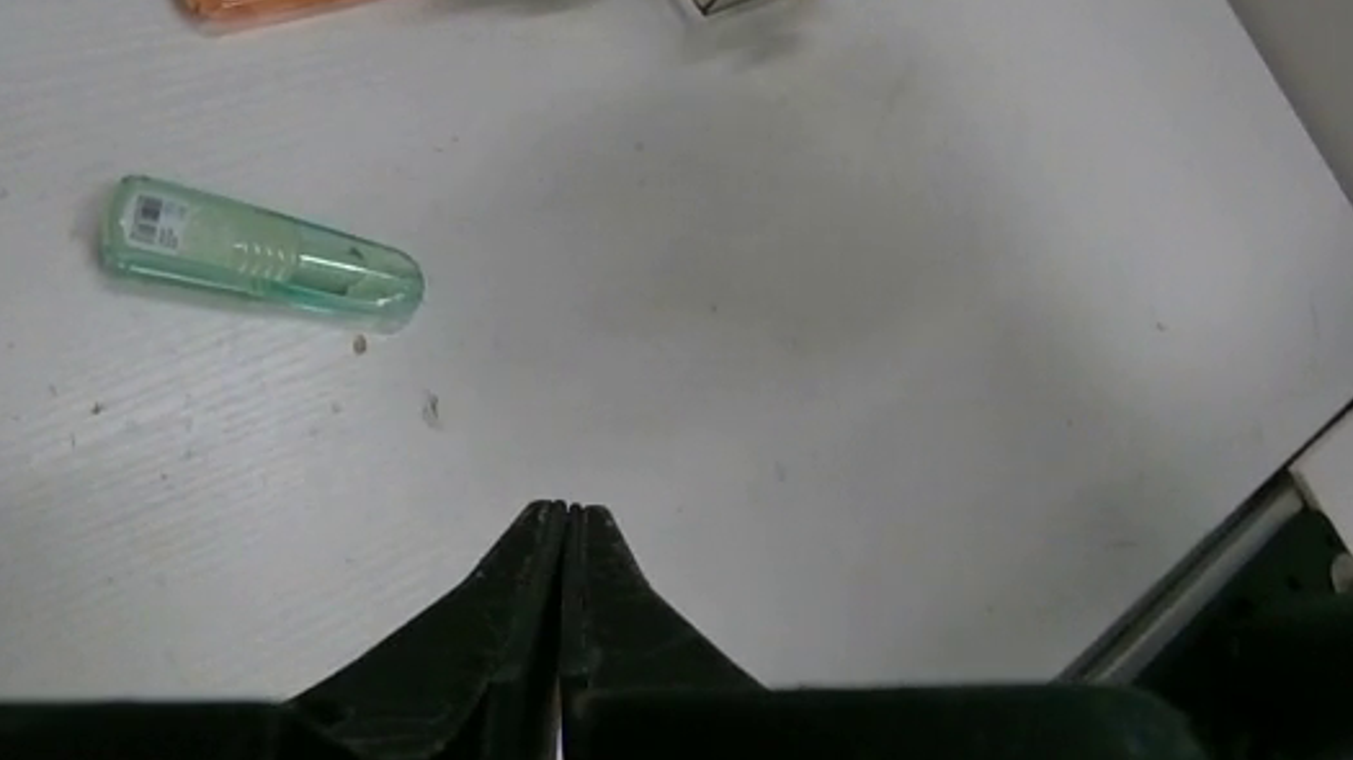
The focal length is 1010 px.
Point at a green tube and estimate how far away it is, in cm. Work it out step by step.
Position in the image: (171, 233)
Edges: (103, 217), (417, 300)
Span in the image = √((417 - 103)² + (300 - 217)²) = 325 px
Physical span ≈ 8.4 cm
Distance from the camera = focal length × physical span / span in the image = 1010 × 8.4 / 325 = 26.1 cm
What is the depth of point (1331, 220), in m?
0.558
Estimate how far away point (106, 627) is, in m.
0.239
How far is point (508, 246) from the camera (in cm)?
31.9
